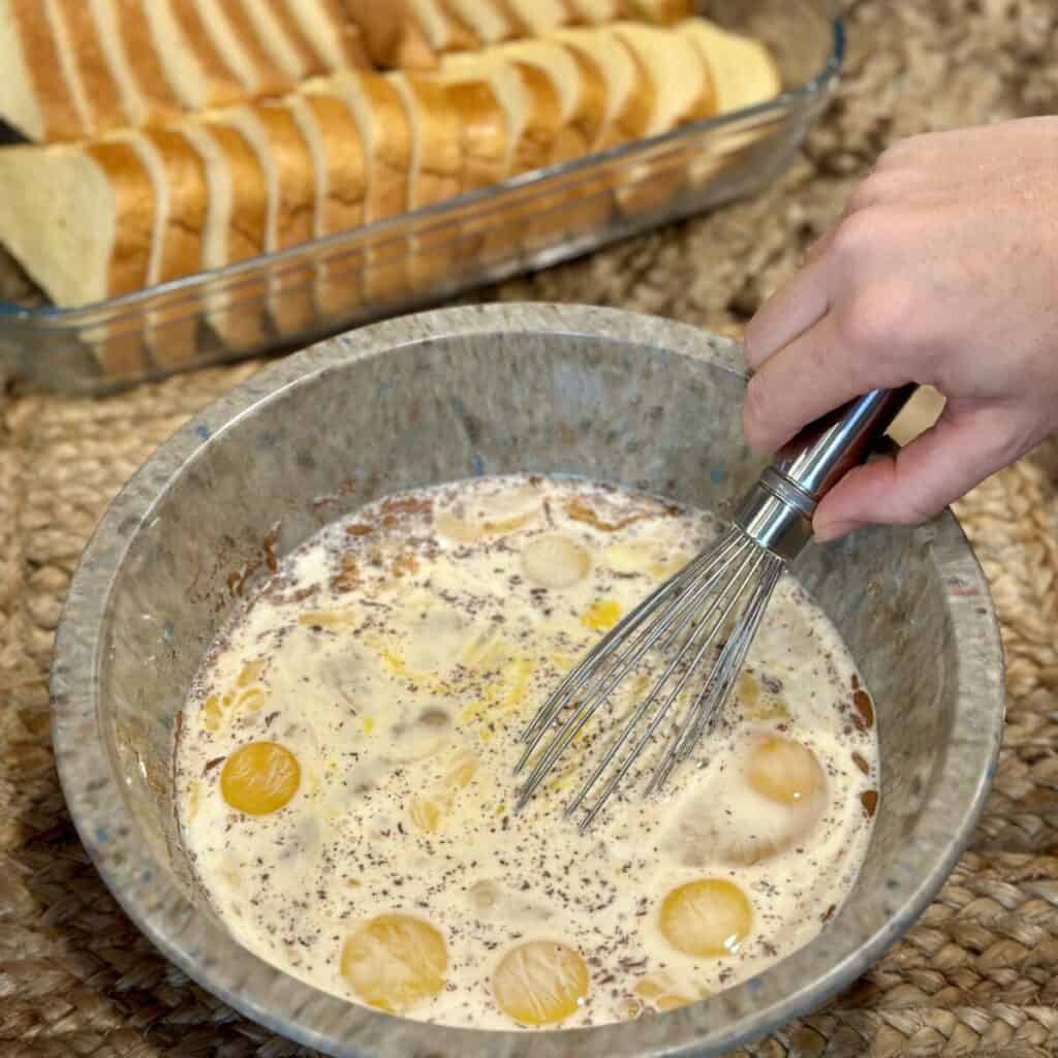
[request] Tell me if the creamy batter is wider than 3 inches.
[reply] Yes
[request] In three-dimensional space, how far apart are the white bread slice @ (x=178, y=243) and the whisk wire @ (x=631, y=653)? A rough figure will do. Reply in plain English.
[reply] Close to 11 inches.
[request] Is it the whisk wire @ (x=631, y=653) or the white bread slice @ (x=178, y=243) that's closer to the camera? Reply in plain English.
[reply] the whisk wire
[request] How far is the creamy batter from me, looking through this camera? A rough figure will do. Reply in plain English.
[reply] About 25 inches from the camera.
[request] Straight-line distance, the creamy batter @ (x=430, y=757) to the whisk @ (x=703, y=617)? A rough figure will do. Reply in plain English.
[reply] That's roughly 4 inches.
